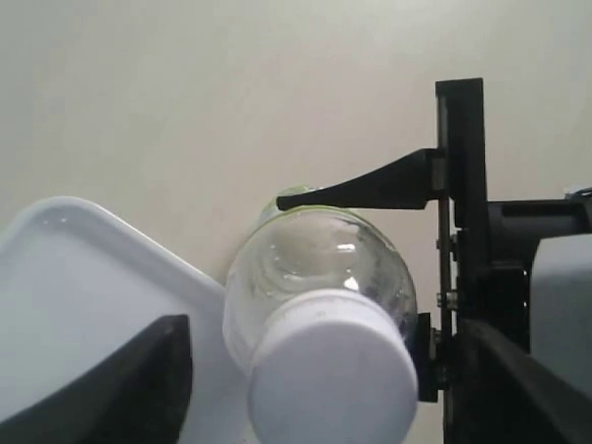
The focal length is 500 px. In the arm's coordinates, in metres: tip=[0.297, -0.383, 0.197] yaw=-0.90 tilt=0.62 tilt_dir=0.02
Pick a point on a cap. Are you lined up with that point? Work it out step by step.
Cap: at (334, 384)
Spot straight below the gripper: (330, 354)
Offset right in the image: about -0.006 m
Offset up in the image: about -0.004 m
Image right, in the arm's axes = (cos(yaw), sin(yaw)) = (cos(-0.90), sin(-0.90)) = (0.622, -0.783)
Image up, in the arm's axes = (-sin(yaw), cos(yaw)) = (0.783, 0.622)
Move = offset right * image right + offset up * image up = -0.006 * (0.622, -0.783) + (-0.004) * (0.783, 0.622) = (-0.007, 0.002) m
Target = tip + move = (0.297, -0.383) + (-0.007, 0.002) = (0.290, -0.381) m
Length of the move = sqrt((-0.007)^2 + 0.002^2) = 0.007 m
Lined up (within 0.02 m)? 0.007 < 0.02, so yes
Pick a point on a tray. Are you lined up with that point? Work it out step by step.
Tray: at (72, 275)
Spot straight below the gripper: (330, 354)
Offset right in the image: about -0.068 m
Offset up in the image: about 0.021 m
Image right, in the arm's axes = (cos(yaw), sin(yaw)) = (cos(-0.90), sin(-0.90)) = (0.622, -0.783)
Image up, in the arm's axes = (-sin(yaw), cos(yaw)) = (0.783, 0.622)
Move = offset right * image right + offset up * image up = -0.068 * (0.622, -0.783) + 0.021 * (0.783, 0.622) = (-0.026, 0.066) m
Target = tip + move = (0.297, -0.383) + (-0.026, 0.066) = (0.271, -0.317) m
Length of the move = sqrt((-0.026)^2 + 0.066^2) = 0.071 m
Lined up (within 0.02 m)? 0.071 >= 0.02, so no
